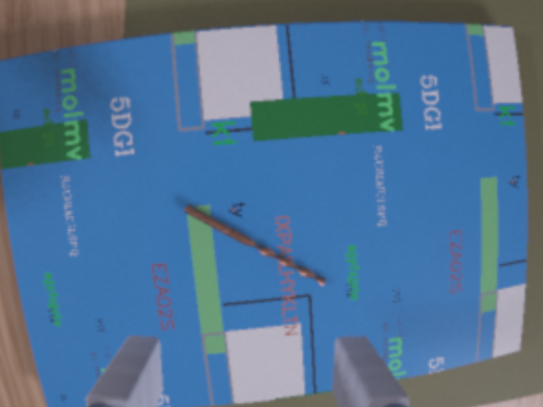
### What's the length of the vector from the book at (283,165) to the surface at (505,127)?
Somewhere around 10.4 cm.

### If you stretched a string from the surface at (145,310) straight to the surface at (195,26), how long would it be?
roughly 12.0 cm

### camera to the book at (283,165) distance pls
It's roughly 17.8 cm from the lens.

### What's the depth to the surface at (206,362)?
Maybe 18.4 cm.

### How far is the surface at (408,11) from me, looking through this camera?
Roughly 18.7 cm.

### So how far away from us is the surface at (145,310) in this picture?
The depth is 17.9 cm.

